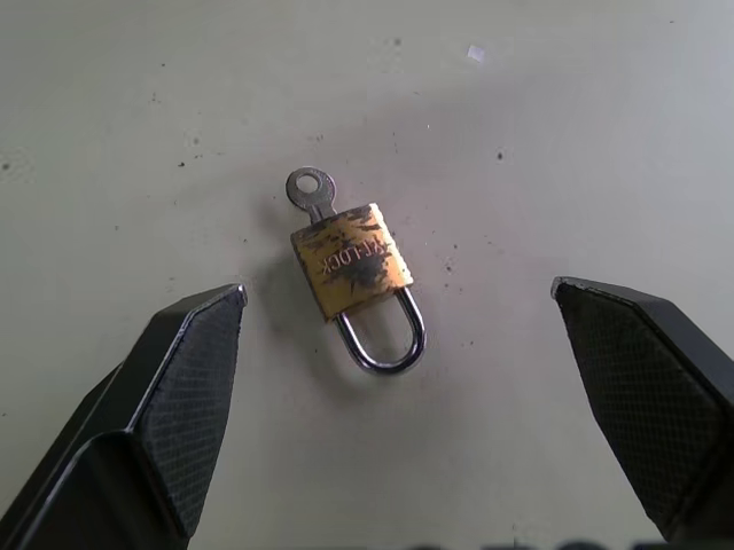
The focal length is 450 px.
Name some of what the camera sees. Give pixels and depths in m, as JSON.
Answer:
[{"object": "brass padlock", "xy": [350, 261], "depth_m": 0.110}, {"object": "key", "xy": [311, 190], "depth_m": 0.127}]

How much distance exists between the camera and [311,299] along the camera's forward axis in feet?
0.39

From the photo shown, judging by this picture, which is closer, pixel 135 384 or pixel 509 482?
pixel 135 384

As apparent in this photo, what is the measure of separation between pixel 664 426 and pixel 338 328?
68 mm

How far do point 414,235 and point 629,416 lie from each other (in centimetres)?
7.0

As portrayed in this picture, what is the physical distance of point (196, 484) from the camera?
2.81 inches

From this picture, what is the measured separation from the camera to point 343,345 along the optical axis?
0.12 meters

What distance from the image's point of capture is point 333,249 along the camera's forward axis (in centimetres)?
11.1

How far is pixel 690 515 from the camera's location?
6.3cm

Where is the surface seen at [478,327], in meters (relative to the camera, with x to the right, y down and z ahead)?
(0.031, 0.014, 0.118)

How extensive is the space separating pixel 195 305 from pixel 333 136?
7.8 cm

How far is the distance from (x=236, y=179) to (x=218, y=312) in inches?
2.23

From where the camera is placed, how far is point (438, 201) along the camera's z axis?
0.438 feet

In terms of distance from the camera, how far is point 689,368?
0.06 m

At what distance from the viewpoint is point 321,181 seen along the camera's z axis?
12.7 centimetres

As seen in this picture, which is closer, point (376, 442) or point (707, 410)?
point (707, 410)

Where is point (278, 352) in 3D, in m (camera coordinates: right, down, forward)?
(-0.021, 0.020, 0.114)
